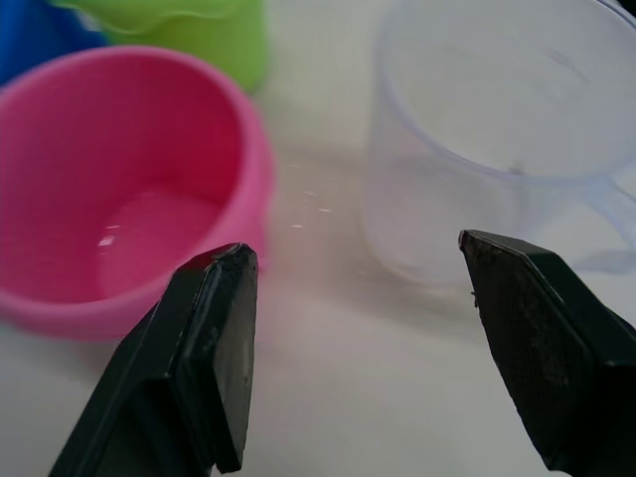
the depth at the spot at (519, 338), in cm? 7.1 centimetres
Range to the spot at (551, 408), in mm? 64 millimetres
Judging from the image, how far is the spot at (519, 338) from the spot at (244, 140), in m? 0.115 metres
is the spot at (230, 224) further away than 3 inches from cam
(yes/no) Yes
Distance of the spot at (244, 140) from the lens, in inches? 5.8 inches
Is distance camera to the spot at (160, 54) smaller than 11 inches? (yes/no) Yes
